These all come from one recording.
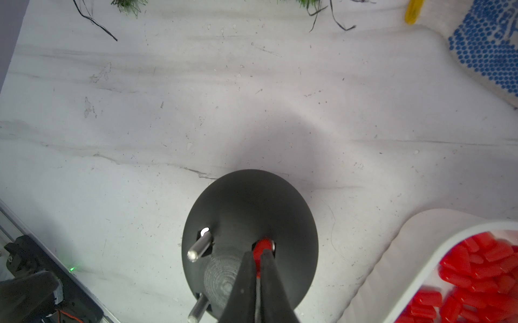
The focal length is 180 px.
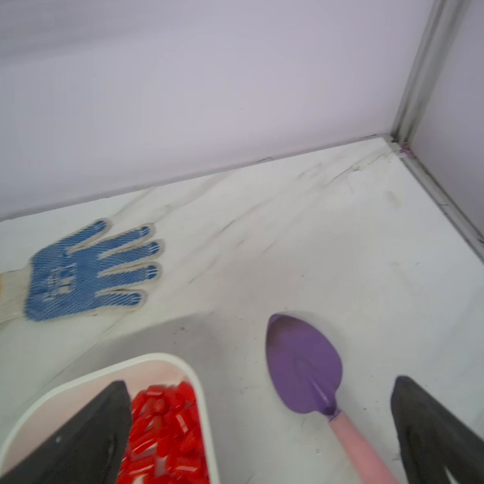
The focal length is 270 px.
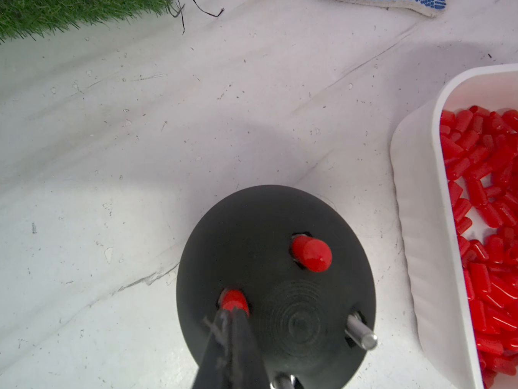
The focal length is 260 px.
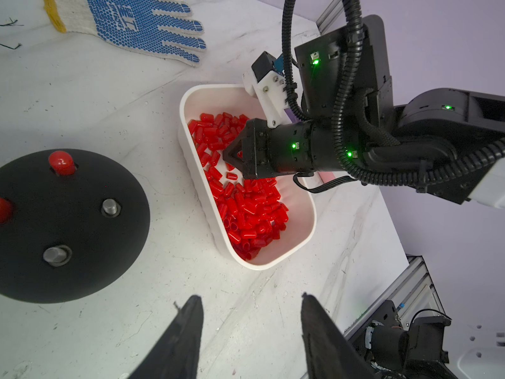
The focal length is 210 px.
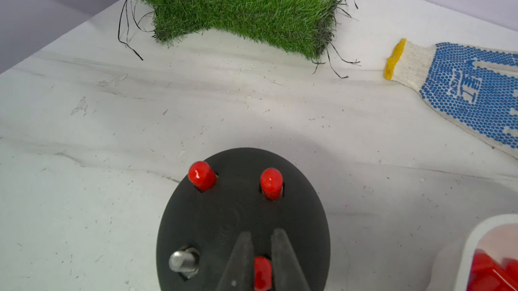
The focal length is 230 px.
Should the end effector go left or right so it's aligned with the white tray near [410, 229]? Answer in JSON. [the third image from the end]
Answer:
{"result": "right"}
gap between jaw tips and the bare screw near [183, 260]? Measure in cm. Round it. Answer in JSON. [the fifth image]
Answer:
{"result_cm": 4}
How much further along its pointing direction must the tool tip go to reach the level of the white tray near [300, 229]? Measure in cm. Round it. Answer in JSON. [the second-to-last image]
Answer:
{"result_cm": 21}
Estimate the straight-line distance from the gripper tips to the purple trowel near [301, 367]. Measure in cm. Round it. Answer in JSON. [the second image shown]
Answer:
{"result_cm": 19}
